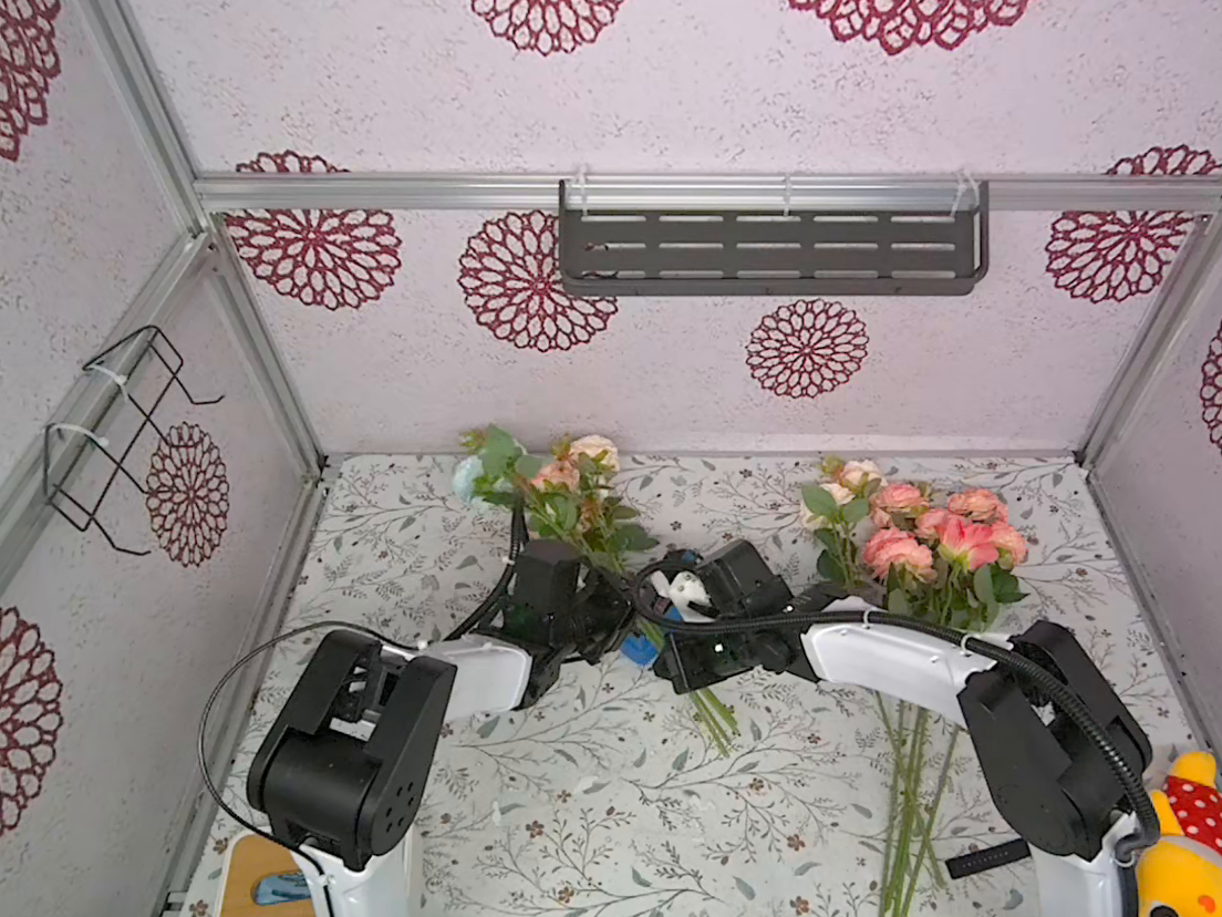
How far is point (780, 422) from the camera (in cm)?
124.0
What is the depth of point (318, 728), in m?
0.524
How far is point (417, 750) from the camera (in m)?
0.528
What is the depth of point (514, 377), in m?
1.174
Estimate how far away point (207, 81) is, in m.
0.869
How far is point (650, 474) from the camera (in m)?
1.226
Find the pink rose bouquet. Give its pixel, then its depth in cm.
(901, 539), 106.2 cm
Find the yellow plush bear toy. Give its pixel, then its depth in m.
(1207, 886), 0.781 m
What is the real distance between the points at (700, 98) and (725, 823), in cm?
77.8
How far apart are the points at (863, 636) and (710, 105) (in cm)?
60.1
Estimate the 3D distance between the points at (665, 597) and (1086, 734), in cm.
44.8
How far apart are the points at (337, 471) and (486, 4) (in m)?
0.688
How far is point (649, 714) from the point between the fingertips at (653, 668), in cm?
6.6
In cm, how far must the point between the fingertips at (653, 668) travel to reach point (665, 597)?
10.2
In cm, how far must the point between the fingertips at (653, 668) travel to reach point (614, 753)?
10.7
